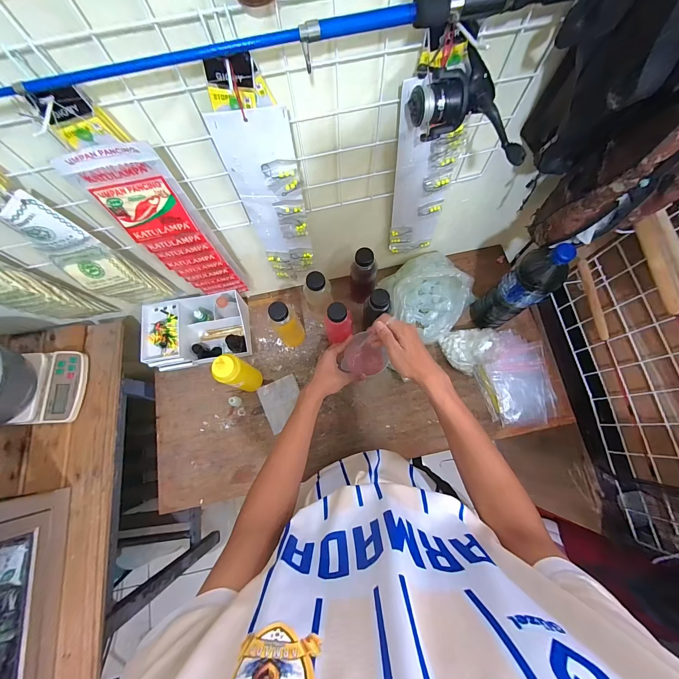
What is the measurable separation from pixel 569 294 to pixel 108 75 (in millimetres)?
919

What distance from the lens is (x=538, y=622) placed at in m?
0.228

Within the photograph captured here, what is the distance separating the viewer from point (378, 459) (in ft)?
1.774

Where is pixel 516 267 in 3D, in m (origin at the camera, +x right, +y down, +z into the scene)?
(0.330, -0.134, 0.565)

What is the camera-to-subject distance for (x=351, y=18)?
0.297 meters

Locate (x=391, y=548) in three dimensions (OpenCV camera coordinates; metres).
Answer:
(0.050, 0.201, 0.290)

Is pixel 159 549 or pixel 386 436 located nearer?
pixel 386 436

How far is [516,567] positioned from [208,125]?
1.979ft

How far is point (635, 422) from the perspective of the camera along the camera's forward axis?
2.019ft

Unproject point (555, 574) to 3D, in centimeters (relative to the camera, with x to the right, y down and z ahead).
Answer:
(21.4, 23.3, 30.0)

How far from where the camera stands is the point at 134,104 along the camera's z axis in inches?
13.79

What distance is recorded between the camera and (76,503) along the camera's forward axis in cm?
62.4

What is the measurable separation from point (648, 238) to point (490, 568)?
0.556 metres

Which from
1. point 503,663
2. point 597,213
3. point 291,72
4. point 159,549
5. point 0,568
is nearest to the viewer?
point 503,663

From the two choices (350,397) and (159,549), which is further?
(159,549)

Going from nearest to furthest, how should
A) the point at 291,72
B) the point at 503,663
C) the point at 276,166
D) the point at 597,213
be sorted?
the point at 503,663 < the point at 291,72 < the point at 276,166 < the point at 597,213

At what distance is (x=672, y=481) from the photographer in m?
0.556

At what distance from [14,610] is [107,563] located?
130 millimetres

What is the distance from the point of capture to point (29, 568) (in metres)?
0.534

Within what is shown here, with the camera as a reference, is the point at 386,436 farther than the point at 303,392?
Yes

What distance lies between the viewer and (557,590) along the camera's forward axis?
0.909 ft

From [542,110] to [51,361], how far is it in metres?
1.034

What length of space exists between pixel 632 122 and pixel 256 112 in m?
0.485
